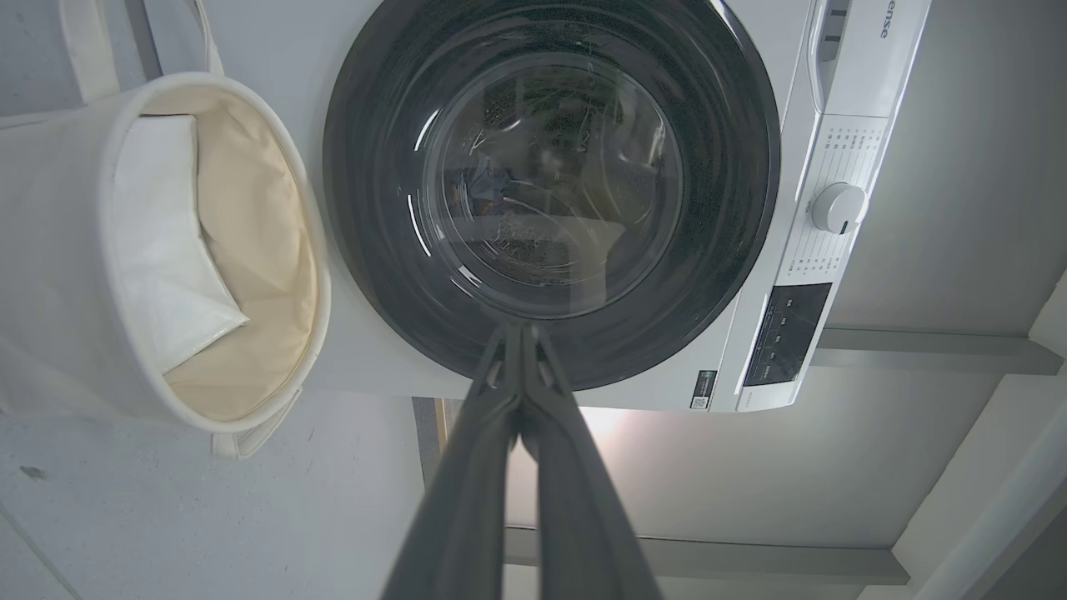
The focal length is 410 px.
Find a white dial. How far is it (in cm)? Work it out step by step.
Position in the image: (838, 207)
Opposite edges: (829, 232), (844, 183)
Apparent span = sqrt((844 - 829)^2 + (232 - 183)^2) = 51 px
Physical span: about 5.1 cm
Distance from the camera = focal length * physical span / apparent span = 410 * 5.1 / 51 = 41.0 cm
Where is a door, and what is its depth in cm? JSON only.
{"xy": [375, 209], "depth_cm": 46.4}
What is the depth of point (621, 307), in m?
0.51
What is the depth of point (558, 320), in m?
0.53
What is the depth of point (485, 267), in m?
0.55
